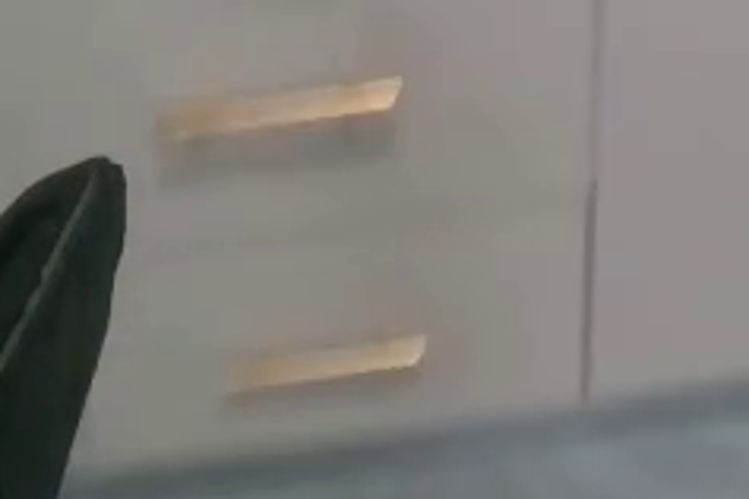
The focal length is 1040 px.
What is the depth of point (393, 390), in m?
0.873
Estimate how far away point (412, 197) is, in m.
0.744
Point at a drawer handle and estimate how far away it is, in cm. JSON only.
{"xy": [301, 367], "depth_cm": 82.9}
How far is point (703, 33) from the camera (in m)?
0.698
